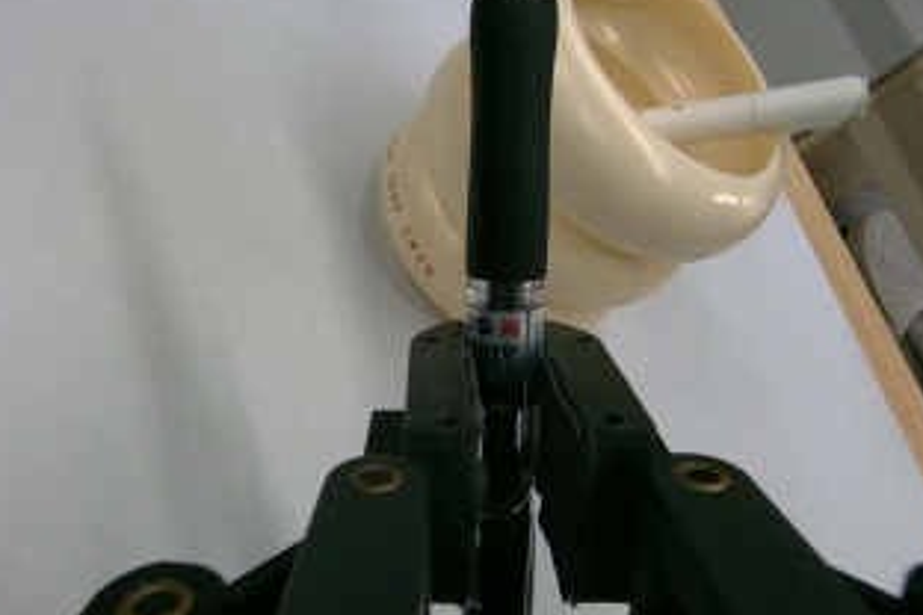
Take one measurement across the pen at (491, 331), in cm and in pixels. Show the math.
True size ≈ 1.1 cm
Edge pixels: (465, 331), (539, 333)
Apparent size = √((539 − 465)² + (333 − 331)²) = 74 px
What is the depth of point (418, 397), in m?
0.082
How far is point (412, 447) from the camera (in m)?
0.075
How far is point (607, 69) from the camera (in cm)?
21.8
